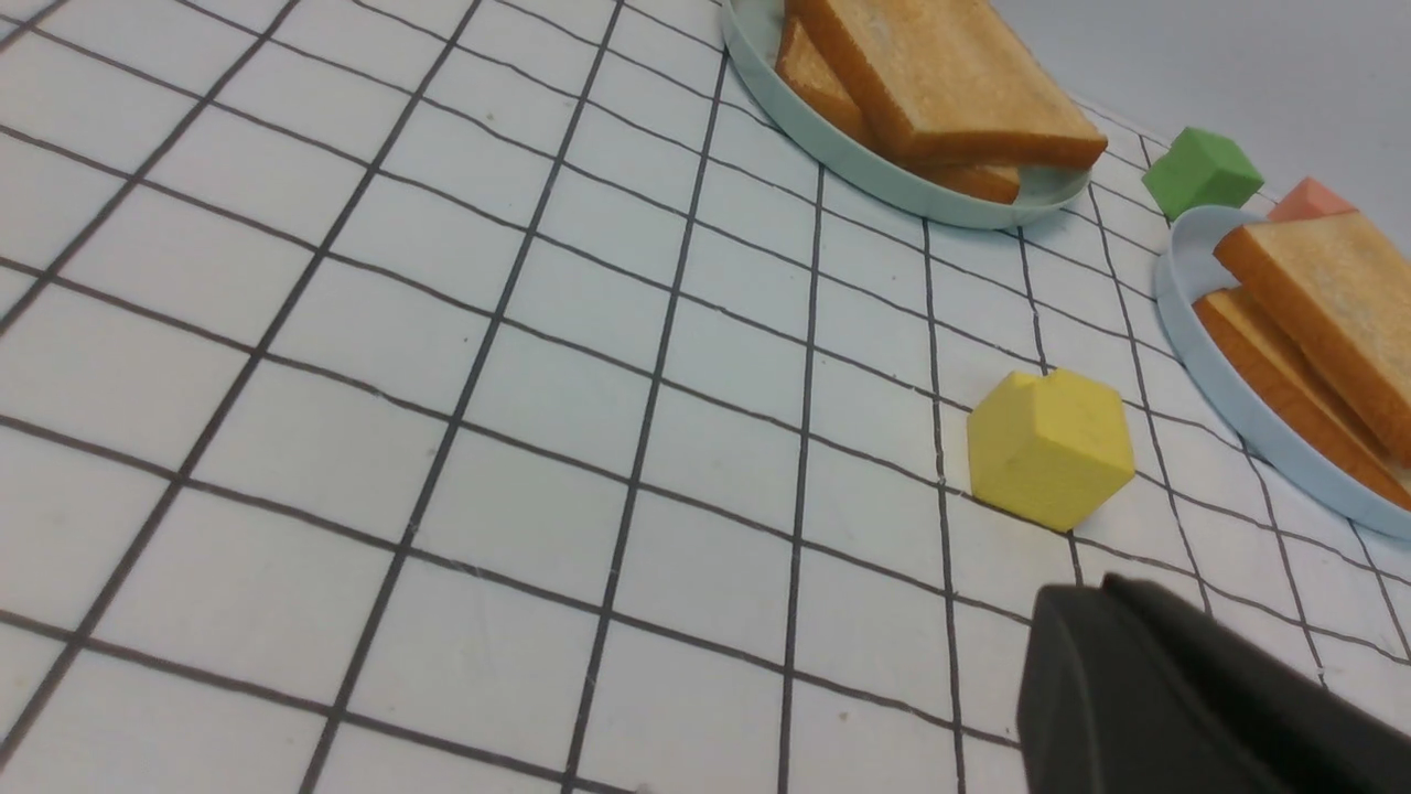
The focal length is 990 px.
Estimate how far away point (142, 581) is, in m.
0.19
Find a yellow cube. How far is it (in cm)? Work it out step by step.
Position in the image: (1047, 446)
Edges: (1046, 376), (1055, 531)
Size in pixels = √((1055 − 1046)² + (531 − 376)²) = 155 px
Actual size ≈ 4.9 cm
Distance from the camera = focal length × actual size ÷ size in pixels = 990 × 4.9 ÷ 155 = 31.3 cm
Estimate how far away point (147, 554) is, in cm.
19.4
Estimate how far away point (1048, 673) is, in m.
0.11
